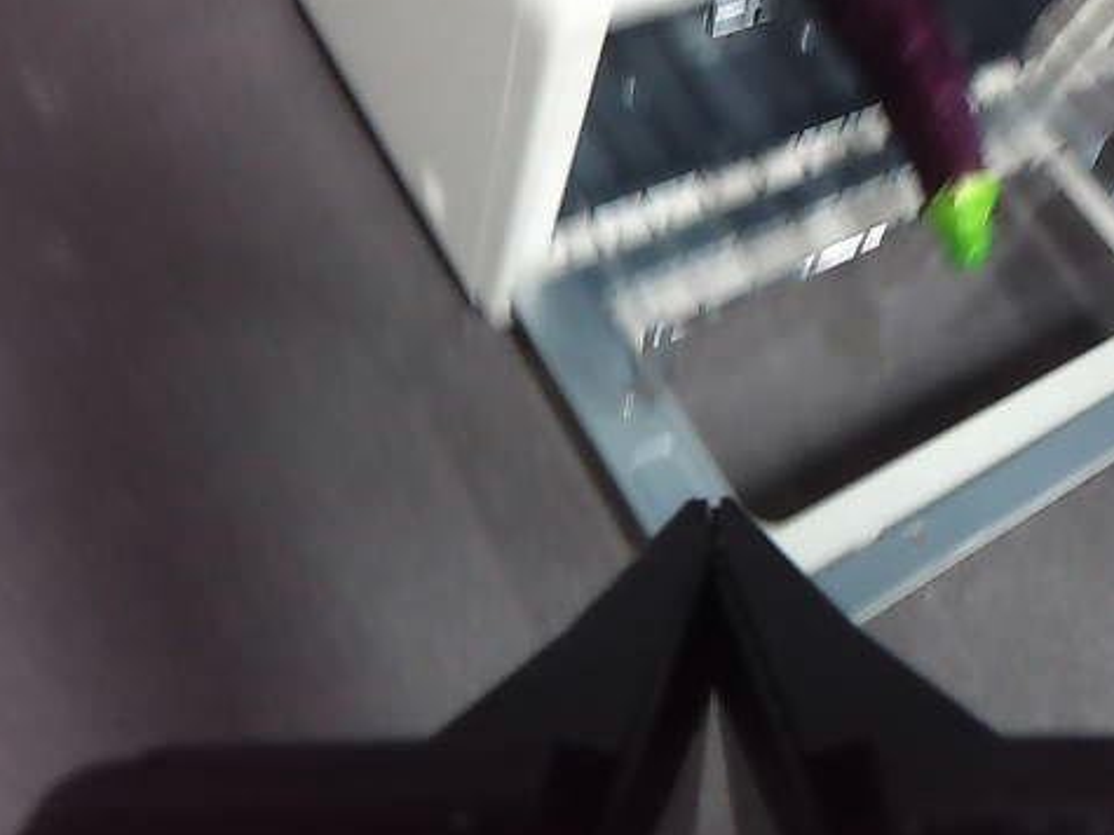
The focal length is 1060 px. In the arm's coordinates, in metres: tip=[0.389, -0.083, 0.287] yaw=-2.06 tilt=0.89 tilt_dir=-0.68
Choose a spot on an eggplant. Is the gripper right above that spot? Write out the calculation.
Eggplant: pixel (925, 62)
Going straight down, the gripper lands at: (527, 804)
Offset right in the picture ≈ 0.117 m
Offset up in the picture ≈ 0.240 m
Picture right, in the arm's axes = (cos(yaw), sin(yaw)) = (cos(-2.06), sin(-2.06)) = (-0.470, -0.883)
Picture up, in the arm's axes = (-sin(yaw), cos(yaw)) = (0.883, -0.470)
Move = offset right × picture right + offset up × picture up = 0.117 × (-0.470, -0.883) + 0.240 × (0.883, -0.470) = (0.157, -0.216) m
Goal = tip + move = (0.389, -0.083) + (0.157, -0.216) = (0.546, -0.299) m
Length of the move = √(0.157² + (-0.216)²) = 0.267 m
Lined up (within 0.02 m)? 0.267 ≥ 0.02, so no
